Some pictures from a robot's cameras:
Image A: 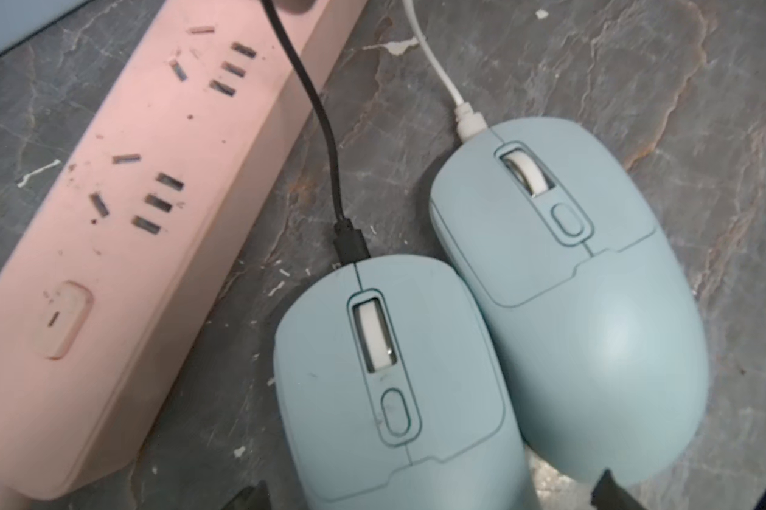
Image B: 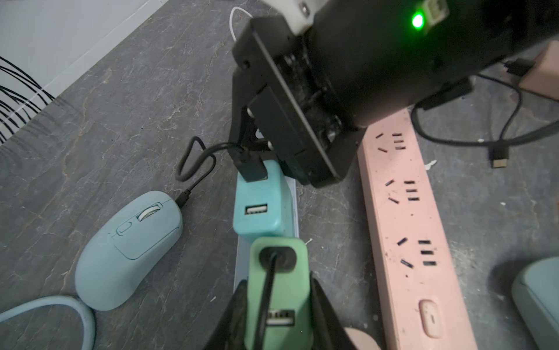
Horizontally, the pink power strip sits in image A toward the left.
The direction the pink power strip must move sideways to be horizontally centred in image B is left.
